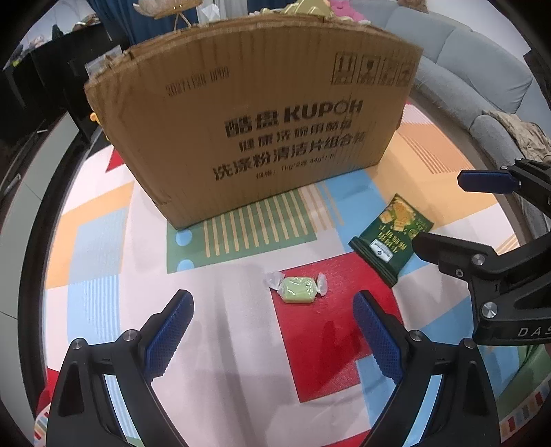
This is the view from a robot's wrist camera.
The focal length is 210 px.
Query: Width of the pale green candy please.
Result: The pale green candy: about 0.7 in.
Query: What is the Euclidean distance between the cardboard box at x=224, y=115 and the pale green candy at x=295, y=289?
Result: roughly 4.9 in
Query: What's your best estimate of how long the pale green candy is?
Result: About 1.1 in, I think.
